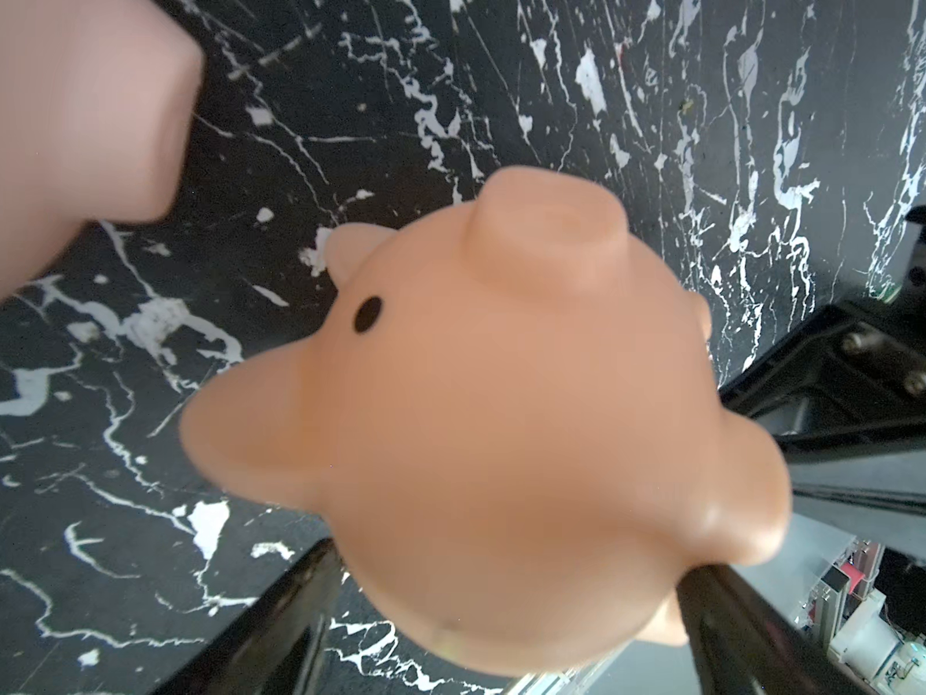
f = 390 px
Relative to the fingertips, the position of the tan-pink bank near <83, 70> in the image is higher.
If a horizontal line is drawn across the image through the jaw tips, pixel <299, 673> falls below it.
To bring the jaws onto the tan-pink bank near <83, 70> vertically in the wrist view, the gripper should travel 9.4 cm up.
